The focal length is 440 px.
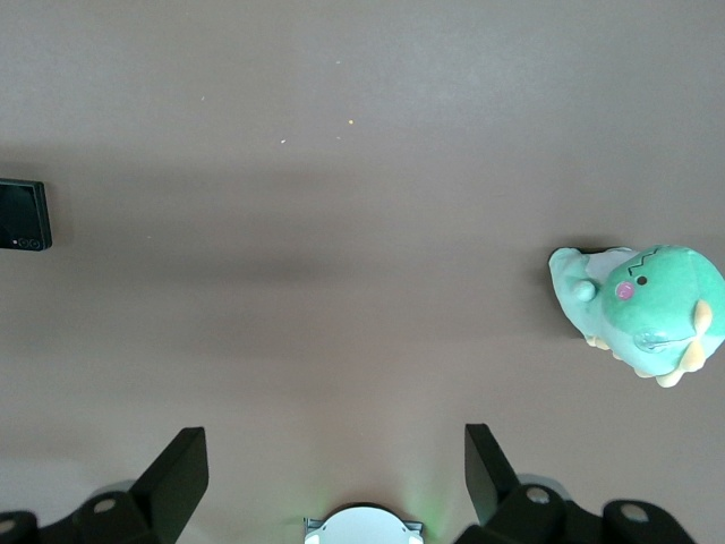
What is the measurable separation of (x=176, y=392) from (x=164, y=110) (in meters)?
0.374

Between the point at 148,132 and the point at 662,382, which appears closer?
the point at 662,382

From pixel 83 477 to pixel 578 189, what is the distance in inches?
31.99

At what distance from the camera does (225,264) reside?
1.801ft

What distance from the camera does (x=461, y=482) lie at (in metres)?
0.663

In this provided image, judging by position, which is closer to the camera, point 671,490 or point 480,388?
point 480,388

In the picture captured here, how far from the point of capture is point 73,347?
1.936 feet

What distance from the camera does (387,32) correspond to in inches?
18.13

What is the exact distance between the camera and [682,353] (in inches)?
15.19

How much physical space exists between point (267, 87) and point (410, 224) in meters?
0.223

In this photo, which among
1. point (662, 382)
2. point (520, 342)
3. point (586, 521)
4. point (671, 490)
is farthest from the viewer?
point (671, 490)

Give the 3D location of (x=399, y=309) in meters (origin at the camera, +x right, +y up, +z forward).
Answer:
(0.044, -0.047, 0.568)

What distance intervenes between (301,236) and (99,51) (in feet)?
0.964

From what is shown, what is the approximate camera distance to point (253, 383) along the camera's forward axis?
1.989ft

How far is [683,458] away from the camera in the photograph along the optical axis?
2.116 feet

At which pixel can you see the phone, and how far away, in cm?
(23,214), 51.4 cm

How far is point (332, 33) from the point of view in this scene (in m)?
0.461

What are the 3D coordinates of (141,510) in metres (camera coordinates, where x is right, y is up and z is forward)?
(-0.056, -0.059, 0.109)
